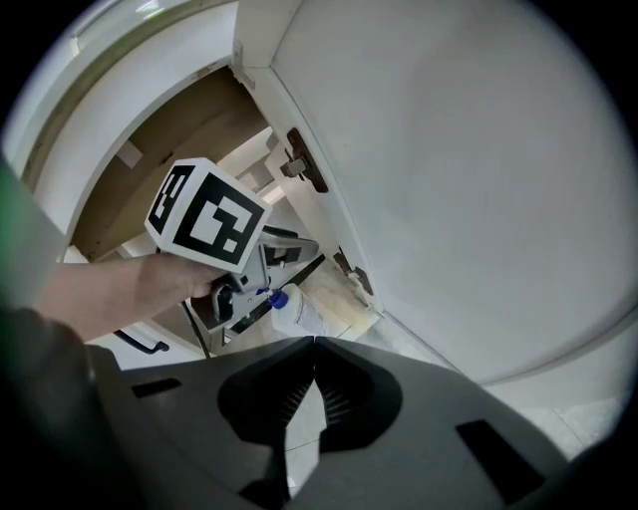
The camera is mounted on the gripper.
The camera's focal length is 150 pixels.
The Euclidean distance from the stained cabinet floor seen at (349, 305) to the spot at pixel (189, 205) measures 36.3 cm.
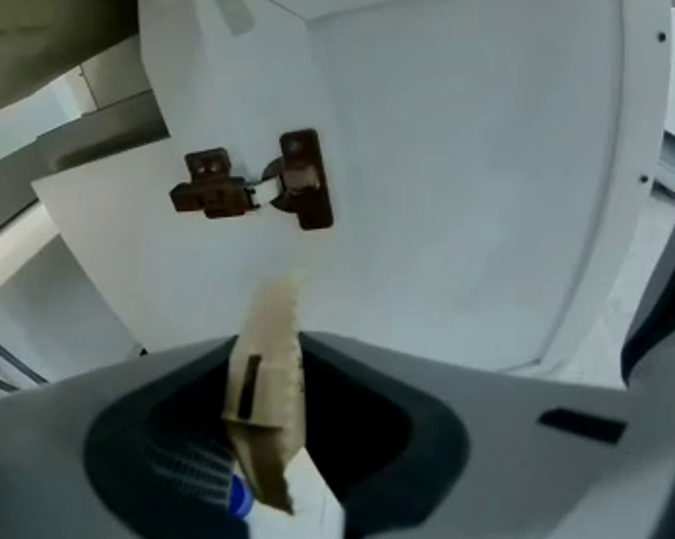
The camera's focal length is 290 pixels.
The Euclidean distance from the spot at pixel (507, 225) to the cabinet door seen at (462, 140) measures 7.3 cm.
